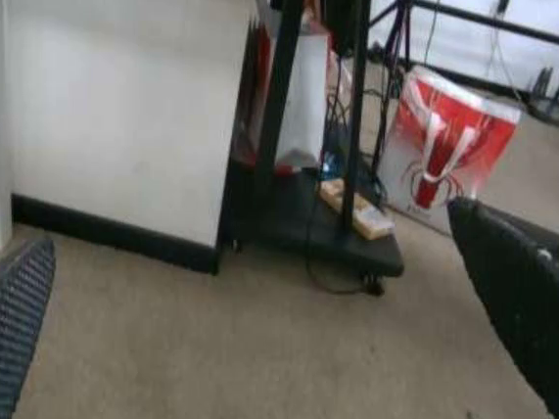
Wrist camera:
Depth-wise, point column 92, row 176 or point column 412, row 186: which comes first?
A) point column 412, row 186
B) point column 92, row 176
B

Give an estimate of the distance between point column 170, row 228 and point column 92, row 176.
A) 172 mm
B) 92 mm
A

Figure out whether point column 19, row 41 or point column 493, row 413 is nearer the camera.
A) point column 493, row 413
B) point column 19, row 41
B

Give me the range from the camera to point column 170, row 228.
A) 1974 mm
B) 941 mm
B

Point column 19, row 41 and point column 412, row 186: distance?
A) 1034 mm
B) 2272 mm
A

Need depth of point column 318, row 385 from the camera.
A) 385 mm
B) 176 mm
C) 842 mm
C

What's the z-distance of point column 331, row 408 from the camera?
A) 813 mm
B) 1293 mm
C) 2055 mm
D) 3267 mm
A

